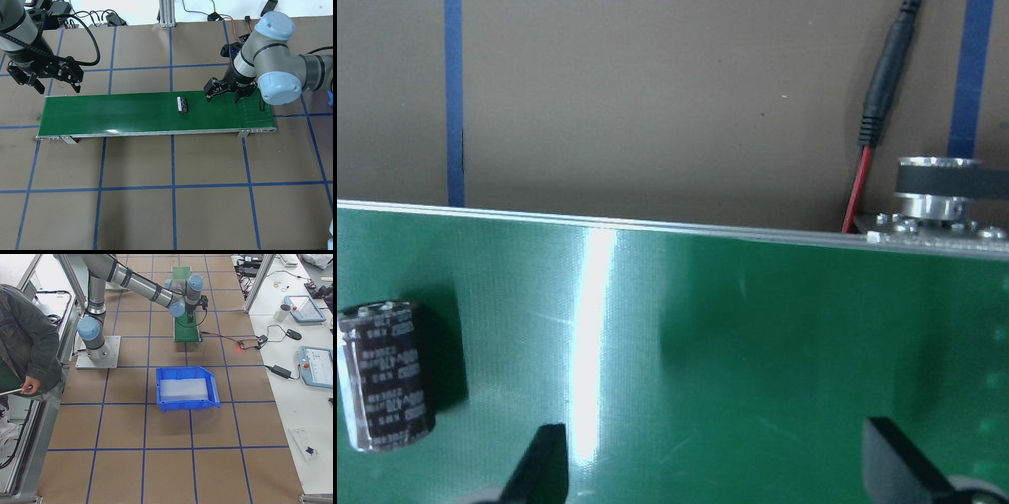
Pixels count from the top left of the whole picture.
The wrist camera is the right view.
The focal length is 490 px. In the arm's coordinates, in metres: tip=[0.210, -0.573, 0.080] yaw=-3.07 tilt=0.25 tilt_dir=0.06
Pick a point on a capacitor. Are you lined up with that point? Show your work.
Capacitor: pixel (387, 373)
Going straight down, the gripper lands at: (722, 407)
Offset right in the image ≈ -0.124 m
Offset up in the image ≈ 0.013 m
Image right, in the arm's axes = (cos(yaw), sin(yaw)) = (cos(-3.07), sin(-3.07)) = (-0.997, -0.072)
Image up, in the arm's axes = (-sin(yaw), cos(yaw)) = (0.072, -0.997)
Move = offset right · image right + offset up · image up = -0.124 · (-0.997, -0.072) + 0.013 · (0.072, -0.997) = (0.125, -0.004) m
Target = tip + move = (0.210, -0.573) + (0.125, -0.004) = (0.335, -0.577) m
Distance to move = √(0.125² + (-0.004)²) = 0.125 m
Lined up (within 0.02 m)? 0.125 ≥ 0.02, so no
